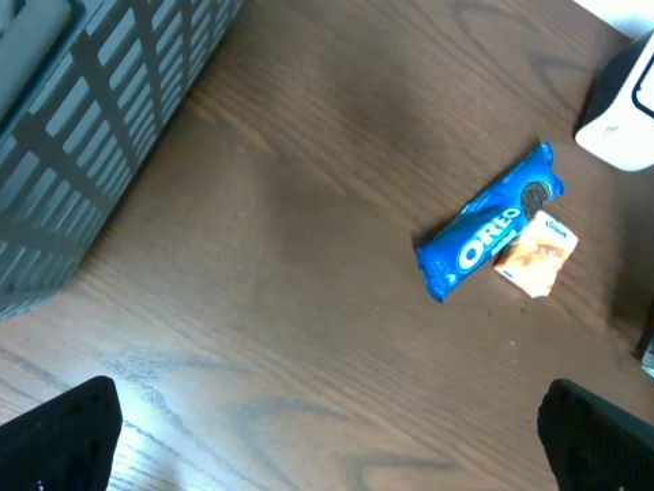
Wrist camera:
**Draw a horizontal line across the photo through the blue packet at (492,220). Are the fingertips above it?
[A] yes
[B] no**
B

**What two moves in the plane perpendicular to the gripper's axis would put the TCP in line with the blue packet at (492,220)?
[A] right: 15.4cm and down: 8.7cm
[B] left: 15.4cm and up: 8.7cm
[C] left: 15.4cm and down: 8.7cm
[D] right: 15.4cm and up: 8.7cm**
A

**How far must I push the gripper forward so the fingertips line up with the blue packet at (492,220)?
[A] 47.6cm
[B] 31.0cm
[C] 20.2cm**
B

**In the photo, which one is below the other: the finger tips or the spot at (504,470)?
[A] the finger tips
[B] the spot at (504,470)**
B

